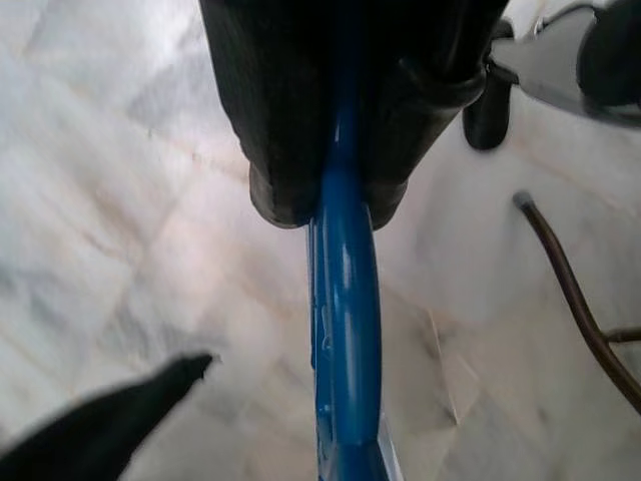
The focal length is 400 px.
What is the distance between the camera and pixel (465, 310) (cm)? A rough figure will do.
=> About 62 centimetres from the camera.
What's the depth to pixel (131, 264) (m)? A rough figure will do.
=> It's about 0.63 metres away.
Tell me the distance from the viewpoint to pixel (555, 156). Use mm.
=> It's roughly 597 millimetres from the lens.
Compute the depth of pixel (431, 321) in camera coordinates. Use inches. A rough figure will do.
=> About 25 inches.
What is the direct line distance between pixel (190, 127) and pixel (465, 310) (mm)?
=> Roughly 503 millimetres in a straight line.
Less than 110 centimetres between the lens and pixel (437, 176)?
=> yep
